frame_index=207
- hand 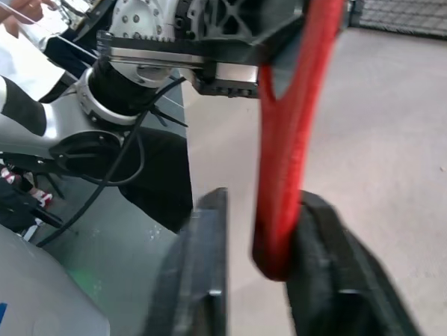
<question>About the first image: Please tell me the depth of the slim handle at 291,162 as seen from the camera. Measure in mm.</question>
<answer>67 mm.</answer>
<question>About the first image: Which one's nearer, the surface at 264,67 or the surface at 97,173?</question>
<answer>The surface at 264,67.</answer>
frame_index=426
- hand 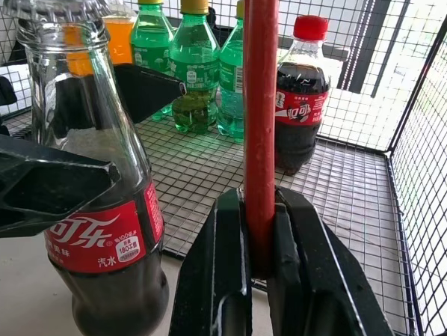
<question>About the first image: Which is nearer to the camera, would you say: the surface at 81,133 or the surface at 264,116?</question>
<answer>The surface at 264,116.</answer>
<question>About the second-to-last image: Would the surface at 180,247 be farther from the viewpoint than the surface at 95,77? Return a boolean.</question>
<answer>False</answer>
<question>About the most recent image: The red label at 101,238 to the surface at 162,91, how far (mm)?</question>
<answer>93 mm.</answer>
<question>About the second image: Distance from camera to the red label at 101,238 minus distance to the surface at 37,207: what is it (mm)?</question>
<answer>39 mm.</answer>
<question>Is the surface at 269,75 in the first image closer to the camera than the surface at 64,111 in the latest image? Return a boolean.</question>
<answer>True</answer>
